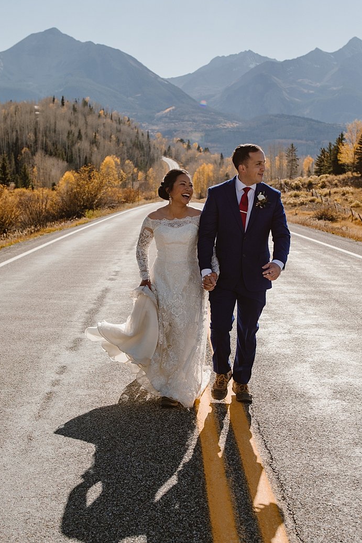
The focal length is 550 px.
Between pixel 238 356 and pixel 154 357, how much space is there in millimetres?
708

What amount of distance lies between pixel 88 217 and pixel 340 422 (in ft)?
104

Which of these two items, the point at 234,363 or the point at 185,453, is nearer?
the point at 185,453

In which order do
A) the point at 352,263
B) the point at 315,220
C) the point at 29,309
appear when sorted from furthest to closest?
the point at 315,220, the point at 352,263, the point at 29,309

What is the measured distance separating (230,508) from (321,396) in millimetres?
1921

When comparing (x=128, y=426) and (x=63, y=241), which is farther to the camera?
(x=63, y=241)

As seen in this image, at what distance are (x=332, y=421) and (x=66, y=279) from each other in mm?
7470

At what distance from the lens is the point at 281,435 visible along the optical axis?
382 centimetres

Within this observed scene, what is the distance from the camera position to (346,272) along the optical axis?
11.4 metres

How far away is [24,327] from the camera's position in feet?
23.3

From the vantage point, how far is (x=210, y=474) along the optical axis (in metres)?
3.29

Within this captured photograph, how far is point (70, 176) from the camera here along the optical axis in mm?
76448

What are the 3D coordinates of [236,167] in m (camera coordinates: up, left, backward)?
(0.87, -0.46, -4.60)

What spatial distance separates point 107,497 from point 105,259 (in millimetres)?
10789

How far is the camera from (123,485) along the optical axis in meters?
3.18

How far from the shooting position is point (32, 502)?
303 cm

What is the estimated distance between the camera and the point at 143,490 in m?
3.12

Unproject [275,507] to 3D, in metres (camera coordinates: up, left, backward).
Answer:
(-1.25, -0.50, -2.91)

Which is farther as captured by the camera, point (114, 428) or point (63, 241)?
point (63, 241)

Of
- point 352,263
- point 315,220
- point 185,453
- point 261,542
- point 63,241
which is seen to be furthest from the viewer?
point 315,220

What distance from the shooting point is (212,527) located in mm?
2750

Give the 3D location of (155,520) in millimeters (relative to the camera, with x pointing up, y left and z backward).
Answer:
(-1272, 131, -2821)

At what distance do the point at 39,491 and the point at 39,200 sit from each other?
2732 cm
